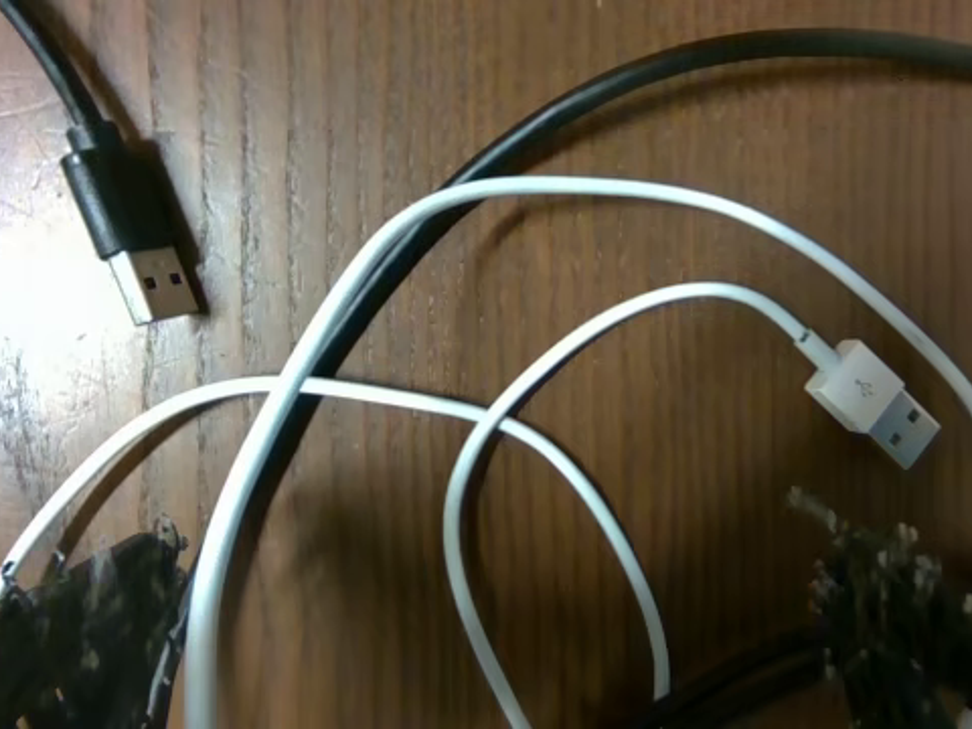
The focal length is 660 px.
The displacement from the fingertips to the white plug in the end-effector frame is 0.074 meters to the right, 0.012 meters up and 0.043 meters forward.
